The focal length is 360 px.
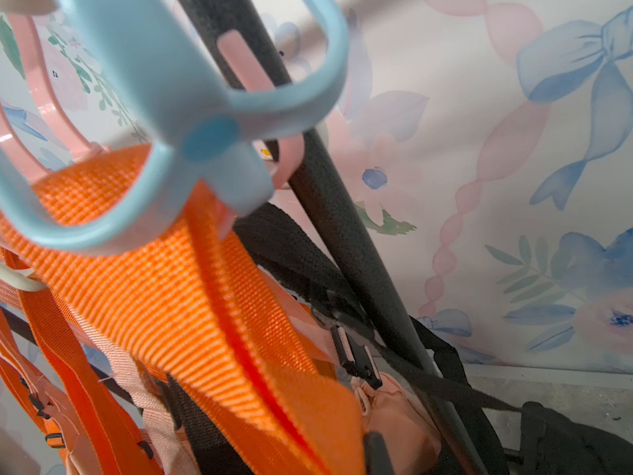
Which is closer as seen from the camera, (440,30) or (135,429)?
(440,30)

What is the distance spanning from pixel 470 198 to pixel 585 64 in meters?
0.150

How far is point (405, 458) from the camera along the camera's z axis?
35.4 cm

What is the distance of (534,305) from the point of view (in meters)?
0.416

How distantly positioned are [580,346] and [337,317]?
454 millimetres

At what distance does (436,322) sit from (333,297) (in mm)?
433

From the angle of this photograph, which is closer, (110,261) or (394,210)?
(110,261)

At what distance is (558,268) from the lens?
36.9 cm

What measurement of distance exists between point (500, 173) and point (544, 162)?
0.040 m

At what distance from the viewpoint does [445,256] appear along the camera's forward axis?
0.433 m

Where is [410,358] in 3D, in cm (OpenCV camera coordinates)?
(4.2, 5.0, 15.2)

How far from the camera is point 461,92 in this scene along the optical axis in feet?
0.998

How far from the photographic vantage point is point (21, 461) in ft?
0.458

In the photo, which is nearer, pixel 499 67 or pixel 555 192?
pixel 499 67

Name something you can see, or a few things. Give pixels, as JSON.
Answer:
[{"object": "blue hook", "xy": [190, 111]}]

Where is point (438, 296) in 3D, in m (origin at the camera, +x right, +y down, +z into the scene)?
(0.175, 0.079, 0.487)

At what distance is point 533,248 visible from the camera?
1.205 feet

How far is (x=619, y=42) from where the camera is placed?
22.9cm
